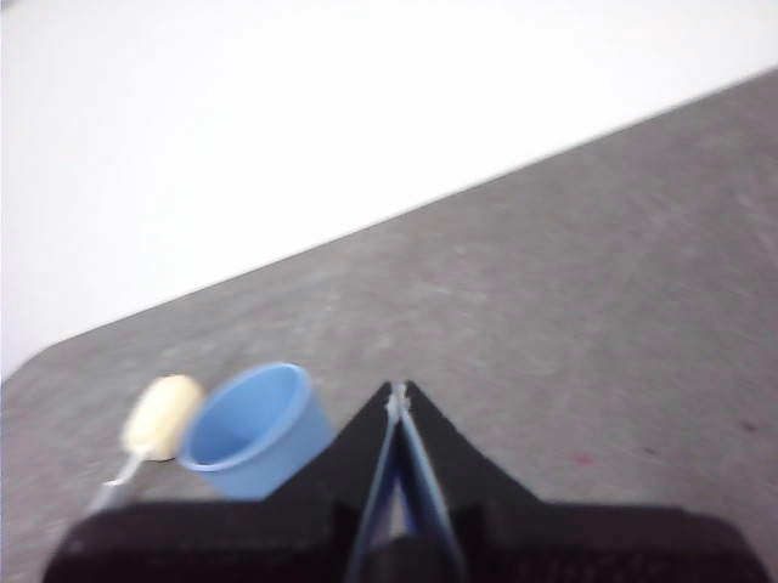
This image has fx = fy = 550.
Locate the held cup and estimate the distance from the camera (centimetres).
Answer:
Can't see any held cup.
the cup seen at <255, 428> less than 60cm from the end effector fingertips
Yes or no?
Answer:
Yes.
